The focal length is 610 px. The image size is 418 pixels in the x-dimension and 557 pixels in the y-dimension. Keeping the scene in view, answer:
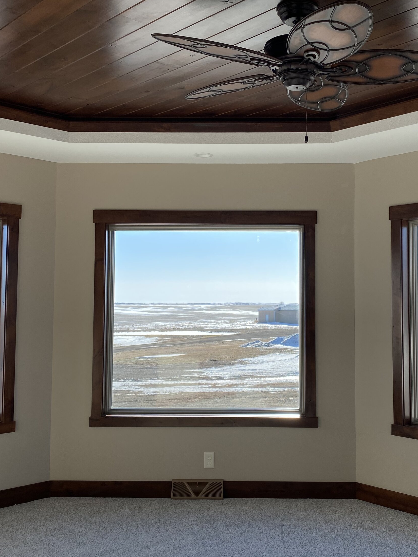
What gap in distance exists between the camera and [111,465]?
14.9 ft

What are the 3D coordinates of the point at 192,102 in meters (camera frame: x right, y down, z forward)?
(-0.10, -1.06, 3.68)

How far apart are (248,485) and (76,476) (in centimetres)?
126

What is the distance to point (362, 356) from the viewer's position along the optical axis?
174 inches

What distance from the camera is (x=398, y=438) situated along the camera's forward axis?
13.7 feet

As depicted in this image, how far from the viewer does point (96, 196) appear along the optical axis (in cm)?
465

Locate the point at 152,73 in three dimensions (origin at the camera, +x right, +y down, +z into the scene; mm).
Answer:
(-295, -1082, 3243)

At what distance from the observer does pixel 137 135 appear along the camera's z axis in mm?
3996

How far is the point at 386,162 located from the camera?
4.31 m

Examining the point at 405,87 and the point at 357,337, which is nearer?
the point at 405,87

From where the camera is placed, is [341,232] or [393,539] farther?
[341,232]

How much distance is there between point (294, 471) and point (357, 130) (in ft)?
7.98

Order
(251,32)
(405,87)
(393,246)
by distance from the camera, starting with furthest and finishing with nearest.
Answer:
1. (393,246)
2. (405,87)
3. (251,32)

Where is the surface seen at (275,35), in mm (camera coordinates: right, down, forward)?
(309, -1121, 2789)

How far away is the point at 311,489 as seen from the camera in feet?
14.4

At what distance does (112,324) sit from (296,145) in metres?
1.91

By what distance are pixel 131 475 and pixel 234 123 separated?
2.61 m

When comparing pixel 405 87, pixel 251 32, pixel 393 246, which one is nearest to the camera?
pixel 251 32

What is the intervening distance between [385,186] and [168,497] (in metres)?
2.73

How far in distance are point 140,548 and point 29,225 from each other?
2.36m

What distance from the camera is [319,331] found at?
4470 millimetres

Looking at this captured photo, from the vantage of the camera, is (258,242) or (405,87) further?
(258,242)

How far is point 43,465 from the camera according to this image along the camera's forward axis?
456cm
